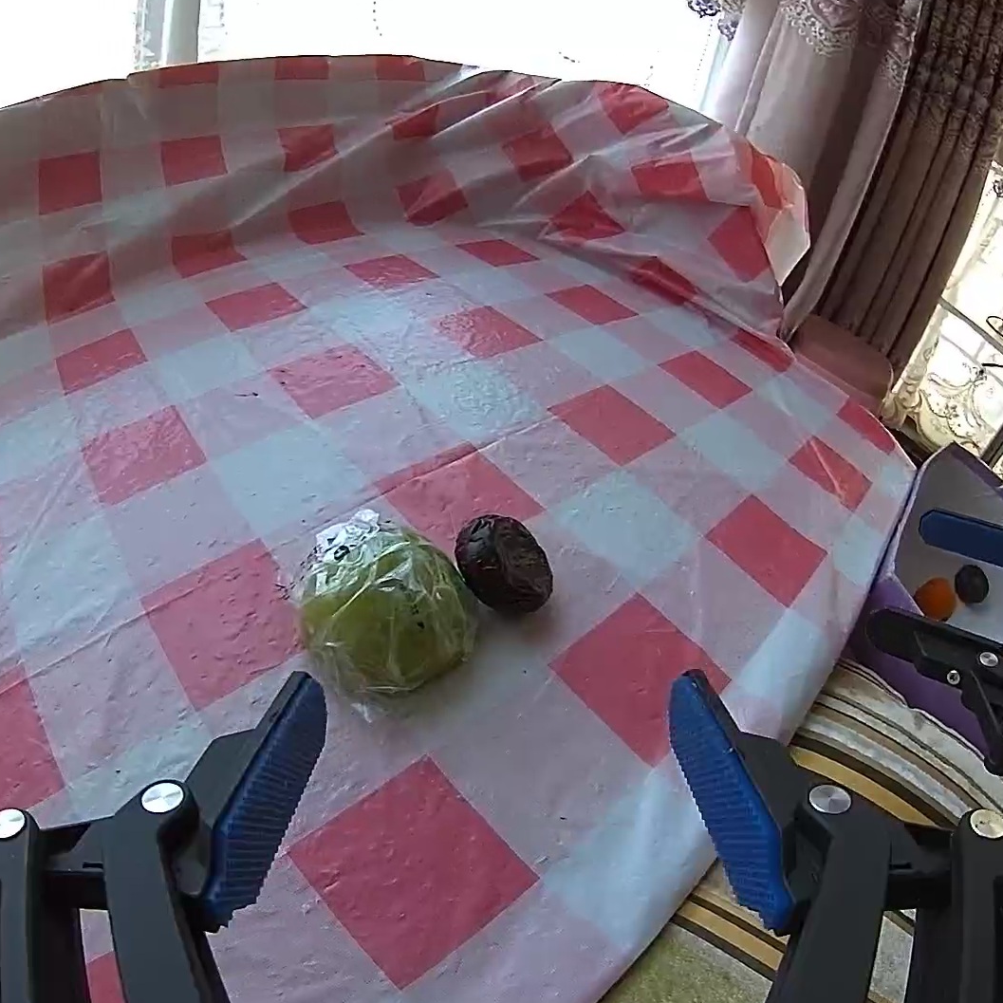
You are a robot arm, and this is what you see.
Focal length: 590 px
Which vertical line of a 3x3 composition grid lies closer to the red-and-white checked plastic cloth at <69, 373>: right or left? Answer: Left
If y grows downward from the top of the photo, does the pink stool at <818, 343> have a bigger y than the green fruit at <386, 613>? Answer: No
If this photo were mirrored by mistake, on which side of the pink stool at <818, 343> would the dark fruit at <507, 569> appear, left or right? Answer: Right
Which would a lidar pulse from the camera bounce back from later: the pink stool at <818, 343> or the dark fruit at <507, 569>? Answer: The pink stool
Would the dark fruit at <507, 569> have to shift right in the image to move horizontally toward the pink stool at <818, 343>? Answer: Yes
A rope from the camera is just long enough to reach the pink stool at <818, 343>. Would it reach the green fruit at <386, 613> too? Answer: Yes
